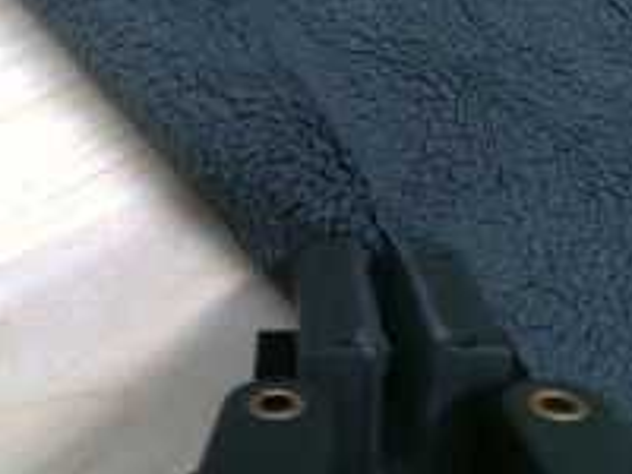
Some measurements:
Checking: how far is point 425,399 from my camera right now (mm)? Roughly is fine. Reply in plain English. 77 mm from the camera.
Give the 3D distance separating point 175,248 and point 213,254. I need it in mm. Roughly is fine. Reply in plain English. About 8 mm, straight-line.
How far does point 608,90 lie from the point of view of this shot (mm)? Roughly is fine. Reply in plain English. The camera is 136 mm from point 608,90.
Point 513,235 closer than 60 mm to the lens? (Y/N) N
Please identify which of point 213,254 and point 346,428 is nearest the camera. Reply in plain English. The closer one is point 346,428.
